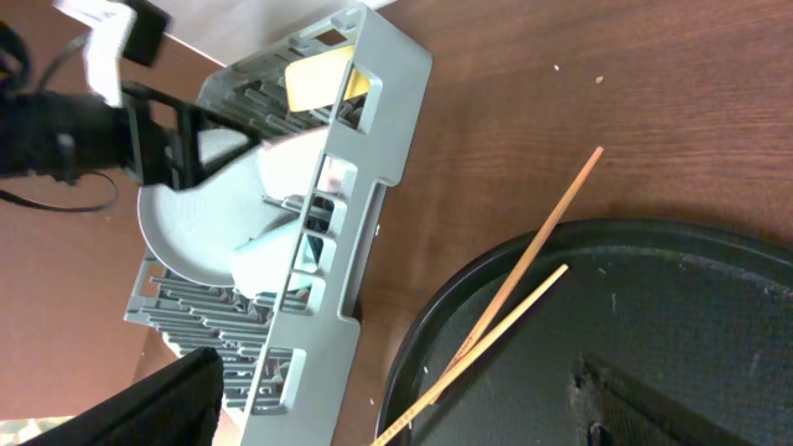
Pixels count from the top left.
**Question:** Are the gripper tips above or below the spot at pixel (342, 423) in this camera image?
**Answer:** Above

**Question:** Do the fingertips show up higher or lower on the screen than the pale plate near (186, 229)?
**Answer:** Lower

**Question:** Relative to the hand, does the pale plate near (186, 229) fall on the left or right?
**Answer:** Left

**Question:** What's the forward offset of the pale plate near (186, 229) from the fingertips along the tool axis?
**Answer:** Roughly 34.5 cm

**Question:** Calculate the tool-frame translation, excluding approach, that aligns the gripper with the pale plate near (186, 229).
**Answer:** Left: 24.2 cm / down: 13.0 cm

